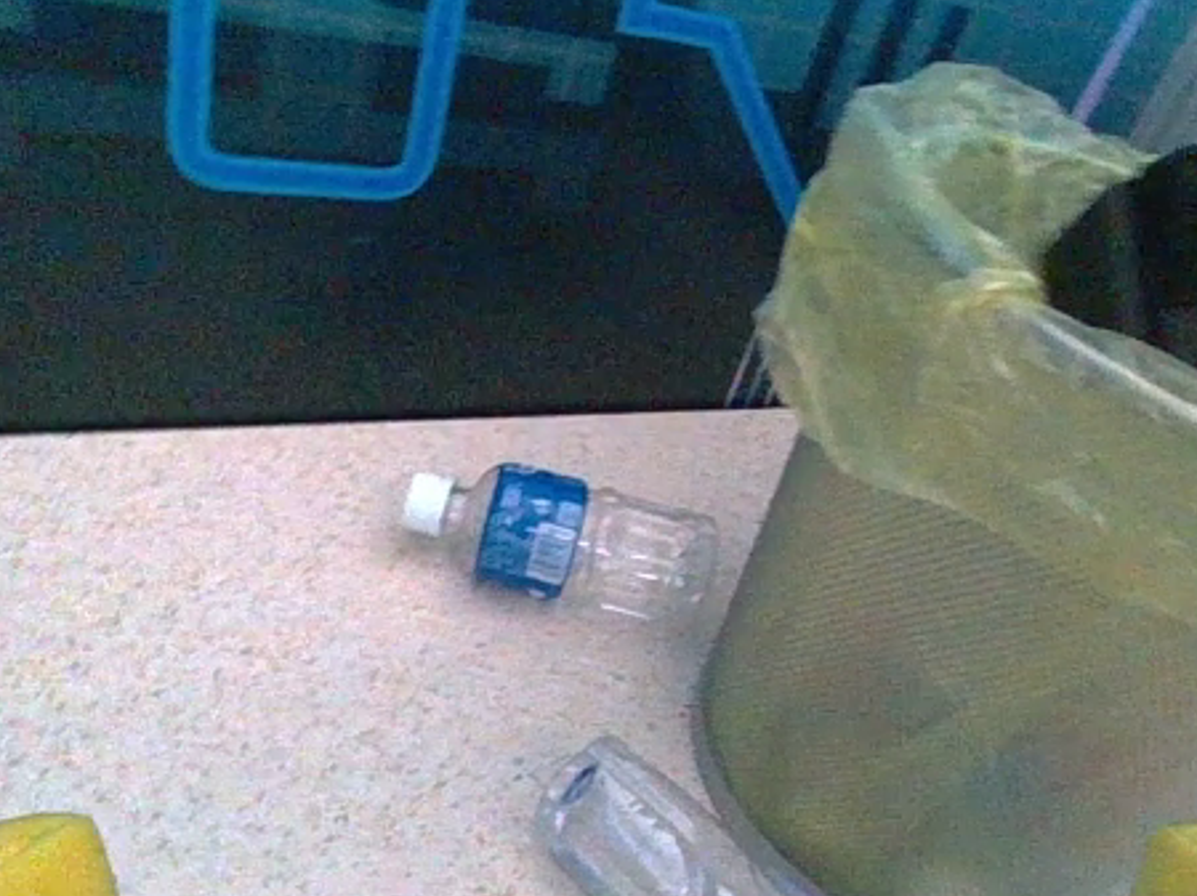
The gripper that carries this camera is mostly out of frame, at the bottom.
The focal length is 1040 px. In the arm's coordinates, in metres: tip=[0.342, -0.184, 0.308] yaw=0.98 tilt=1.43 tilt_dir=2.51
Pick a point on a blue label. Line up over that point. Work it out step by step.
Blue label: pixel (530, 535)
Where the gripper would land: below the image
Offset right in the image ≈ 0.026 m
Offset up in the image ≈ 0.349 m
Image right, in the arm's axes = (cos(yaw), sin(yaw)) = (cos(0.98), sin(0.98)) = (0.557, 0.830)
Image up, in the arm's axes = (-sin(yaw), cos(yaw)) = (-0.830, 0.557)
Move = offset right × image right + offset up × image up = 0.026 × (0.557, 0.830) + 0.349 × (-0.830, 0.557) = (-0.275, 0.216) m
New position = tip + move = (0.342, -0.184) + (-0.275, 0.216) = (0.067, 0.032) m
Length of the move = √((-0.275)² + 0.216²) = 0.350 m
Lined up before moving (within 0.02 m)? 0.350 ≥ 0.02, so no
